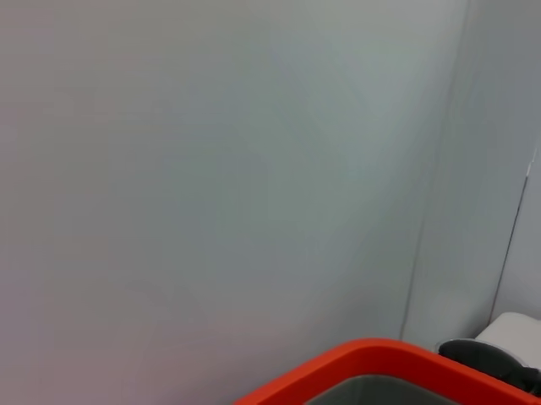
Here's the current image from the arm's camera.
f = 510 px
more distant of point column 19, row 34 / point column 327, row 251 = Point column 327, row 251
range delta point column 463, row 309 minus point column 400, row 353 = 32.4cm
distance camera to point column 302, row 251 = 33.9cm
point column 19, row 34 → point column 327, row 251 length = 24.4cm
